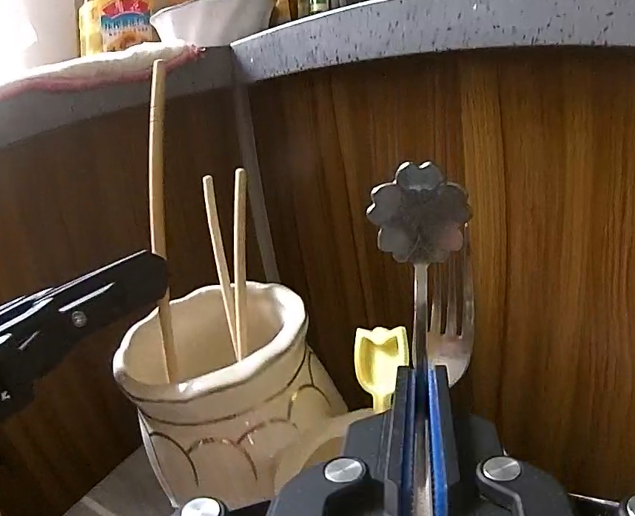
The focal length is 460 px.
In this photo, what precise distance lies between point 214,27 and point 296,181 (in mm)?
299

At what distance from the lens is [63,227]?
0.366m

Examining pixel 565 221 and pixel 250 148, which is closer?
pixel 565 221

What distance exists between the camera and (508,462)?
0.074 meters

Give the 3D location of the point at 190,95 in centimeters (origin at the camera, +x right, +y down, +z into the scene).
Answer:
(-13.4, -16.2, 43.2)

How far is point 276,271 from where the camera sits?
0.540m

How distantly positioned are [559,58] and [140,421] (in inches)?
11.56

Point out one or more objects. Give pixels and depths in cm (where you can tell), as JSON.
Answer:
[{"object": "brown wood-grain cabinet door", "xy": [571, 246], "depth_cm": 26.9}, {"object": "silver fork", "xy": [457, 327]}]

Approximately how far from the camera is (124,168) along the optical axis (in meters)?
0.401

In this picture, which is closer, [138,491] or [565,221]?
[565,221]

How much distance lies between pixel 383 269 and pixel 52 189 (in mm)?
312

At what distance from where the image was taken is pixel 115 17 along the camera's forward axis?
2.273 feet

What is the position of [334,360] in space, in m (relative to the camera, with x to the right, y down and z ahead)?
(0.018, 0.119, 0.522)

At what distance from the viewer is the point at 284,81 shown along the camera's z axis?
416 mm

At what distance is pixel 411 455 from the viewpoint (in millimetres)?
85

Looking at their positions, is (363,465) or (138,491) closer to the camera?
(363,465)

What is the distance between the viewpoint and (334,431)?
165 millimetres

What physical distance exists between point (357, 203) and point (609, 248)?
22.0 centimetres
